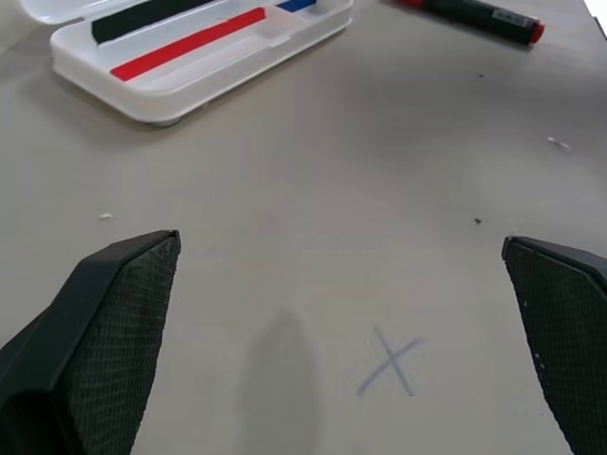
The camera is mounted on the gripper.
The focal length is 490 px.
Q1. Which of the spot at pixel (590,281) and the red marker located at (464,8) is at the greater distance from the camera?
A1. The red marker located at (464,8).

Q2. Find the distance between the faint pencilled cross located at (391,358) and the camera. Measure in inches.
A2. 7.3 inches.

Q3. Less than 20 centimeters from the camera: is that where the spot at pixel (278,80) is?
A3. No.

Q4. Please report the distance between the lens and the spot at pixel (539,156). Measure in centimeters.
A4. 29.2 centimeters.

